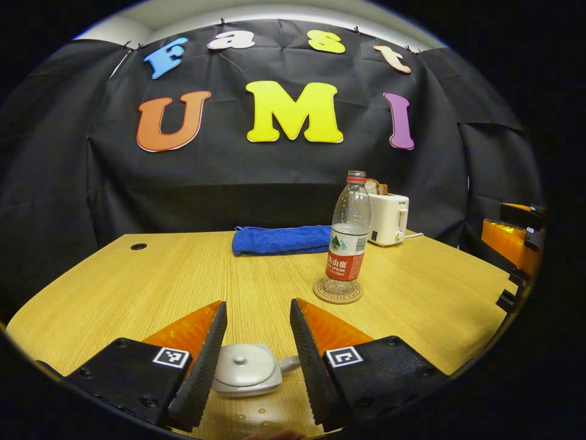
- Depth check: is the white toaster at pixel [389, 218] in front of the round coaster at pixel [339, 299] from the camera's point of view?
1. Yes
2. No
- 2. No
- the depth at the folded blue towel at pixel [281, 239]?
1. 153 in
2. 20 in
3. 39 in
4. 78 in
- 2. 20 in
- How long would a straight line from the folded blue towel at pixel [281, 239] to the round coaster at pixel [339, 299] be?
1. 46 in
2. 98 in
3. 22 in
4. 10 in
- 4. 10 in
